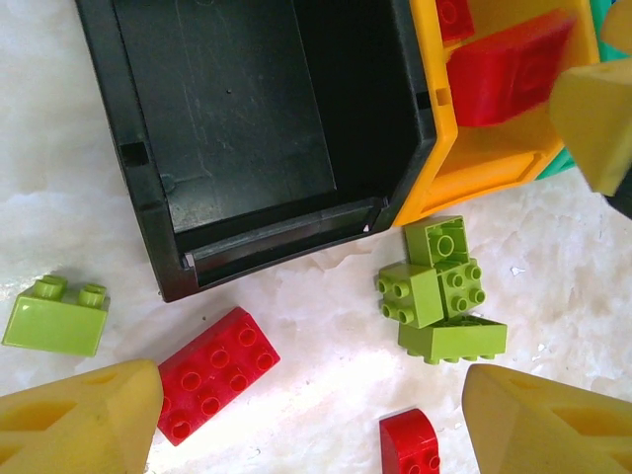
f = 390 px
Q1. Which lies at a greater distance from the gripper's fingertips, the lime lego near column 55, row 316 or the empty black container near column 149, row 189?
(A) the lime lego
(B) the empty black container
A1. A

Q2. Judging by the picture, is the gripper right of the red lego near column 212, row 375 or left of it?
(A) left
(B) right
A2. B

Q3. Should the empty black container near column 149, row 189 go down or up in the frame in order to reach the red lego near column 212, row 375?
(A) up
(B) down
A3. B

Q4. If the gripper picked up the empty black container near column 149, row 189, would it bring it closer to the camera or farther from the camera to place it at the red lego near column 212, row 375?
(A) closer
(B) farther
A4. B

